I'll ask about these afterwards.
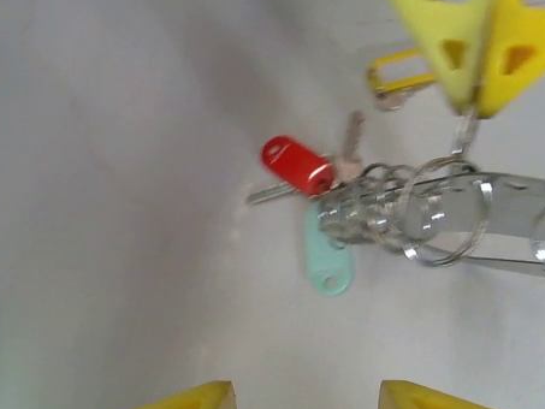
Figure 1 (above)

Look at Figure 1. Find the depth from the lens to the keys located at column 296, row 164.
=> 0.244 m.
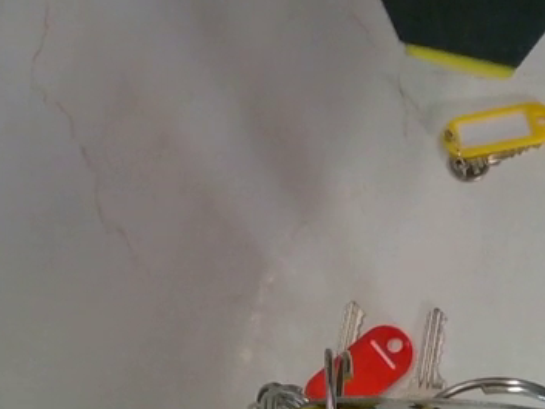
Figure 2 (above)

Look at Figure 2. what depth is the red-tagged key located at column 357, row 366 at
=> 0.234 m.
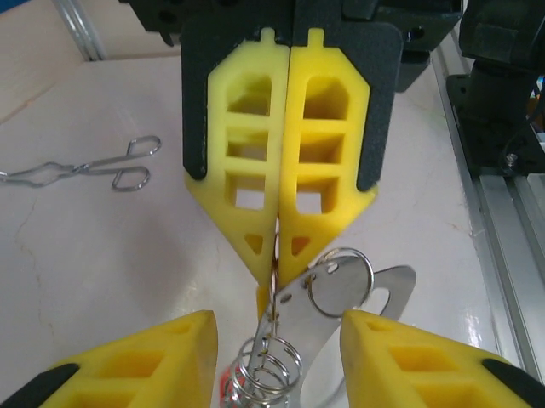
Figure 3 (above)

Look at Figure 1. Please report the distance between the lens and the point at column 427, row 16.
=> 0.094 m.
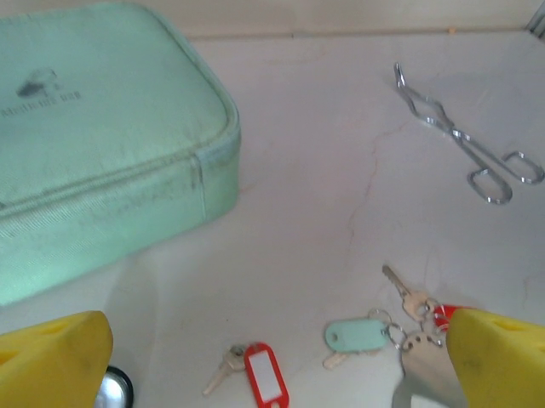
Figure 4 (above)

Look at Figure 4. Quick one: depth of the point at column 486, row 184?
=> 0.376 m.
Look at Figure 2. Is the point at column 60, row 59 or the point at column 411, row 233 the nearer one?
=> The point at column 411, row 233.
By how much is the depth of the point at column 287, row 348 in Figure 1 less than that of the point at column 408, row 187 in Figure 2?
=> 0.037 m.
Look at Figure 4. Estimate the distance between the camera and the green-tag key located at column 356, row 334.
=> 0.258 m.
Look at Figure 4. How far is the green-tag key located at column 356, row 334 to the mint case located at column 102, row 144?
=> 0.230 m.
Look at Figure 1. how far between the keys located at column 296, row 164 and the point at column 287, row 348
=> 0.092 m.
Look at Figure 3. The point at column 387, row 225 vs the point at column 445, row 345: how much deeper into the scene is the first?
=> 0.238 m.
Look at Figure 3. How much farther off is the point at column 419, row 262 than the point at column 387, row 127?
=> 0.194 m.
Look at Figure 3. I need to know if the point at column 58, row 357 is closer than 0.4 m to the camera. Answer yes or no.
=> Yes.
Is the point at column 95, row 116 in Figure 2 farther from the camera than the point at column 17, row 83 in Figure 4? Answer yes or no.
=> Yes.
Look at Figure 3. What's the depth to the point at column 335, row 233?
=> 0.089 m.
